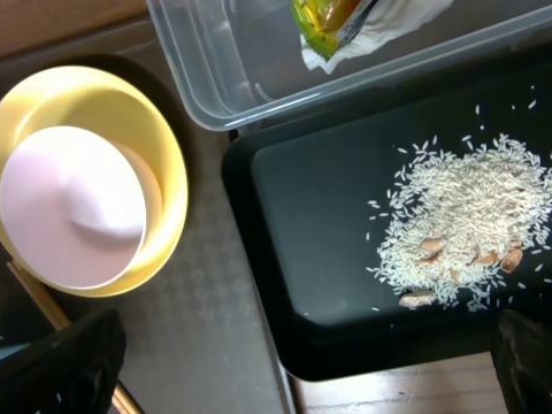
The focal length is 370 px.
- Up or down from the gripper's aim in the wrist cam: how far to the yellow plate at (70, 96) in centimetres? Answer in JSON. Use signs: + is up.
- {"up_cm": 2.7}
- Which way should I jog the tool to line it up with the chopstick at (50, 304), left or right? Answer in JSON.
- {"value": "left"}
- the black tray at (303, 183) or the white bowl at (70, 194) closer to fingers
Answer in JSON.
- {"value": "black tray"}
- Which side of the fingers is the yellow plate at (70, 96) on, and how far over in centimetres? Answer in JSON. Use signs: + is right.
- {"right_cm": -19.4}
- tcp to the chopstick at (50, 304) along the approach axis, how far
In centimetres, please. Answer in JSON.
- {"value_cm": 19.6}
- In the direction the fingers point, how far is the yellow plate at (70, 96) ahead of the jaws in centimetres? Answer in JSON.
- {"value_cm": 24.1}
